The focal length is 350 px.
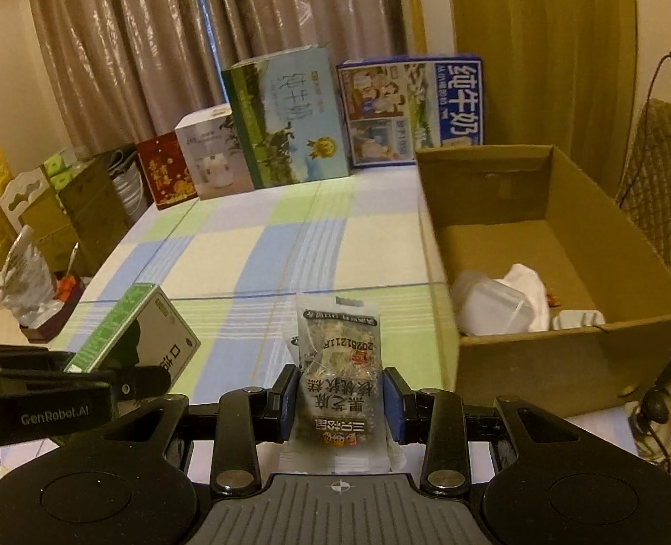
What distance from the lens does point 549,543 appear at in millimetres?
35

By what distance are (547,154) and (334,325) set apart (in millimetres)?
461

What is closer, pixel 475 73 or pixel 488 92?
pixel 475 73

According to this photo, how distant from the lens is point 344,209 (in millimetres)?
632

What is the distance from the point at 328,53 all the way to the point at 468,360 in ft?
1.896

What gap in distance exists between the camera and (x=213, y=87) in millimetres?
1431

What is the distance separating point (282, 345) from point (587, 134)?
2.898ft

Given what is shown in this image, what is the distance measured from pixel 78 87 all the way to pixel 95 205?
0.882 metres

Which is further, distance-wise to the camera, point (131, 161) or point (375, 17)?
point (131, 161)

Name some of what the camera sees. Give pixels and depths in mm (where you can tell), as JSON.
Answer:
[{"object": "cardboard box", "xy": [558, 365], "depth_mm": 221}, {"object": "snack packet", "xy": [339, 370], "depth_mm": 136}, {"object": "clear tub", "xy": [493, 310]}]

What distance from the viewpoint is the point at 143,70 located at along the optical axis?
1.348 meters

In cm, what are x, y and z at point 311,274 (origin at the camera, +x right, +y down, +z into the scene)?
(-3.4, 0.3, 51.0)

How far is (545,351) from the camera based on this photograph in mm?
212

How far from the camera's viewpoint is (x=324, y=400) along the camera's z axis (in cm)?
13.0

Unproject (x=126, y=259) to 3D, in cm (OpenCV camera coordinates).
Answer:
(-42.4, -3.1, 64.8)

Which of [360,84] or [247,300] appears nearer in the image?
[247,300]

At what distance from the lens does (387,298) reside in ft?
1.469

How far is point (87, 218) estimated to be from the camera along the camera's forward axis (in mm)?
1171
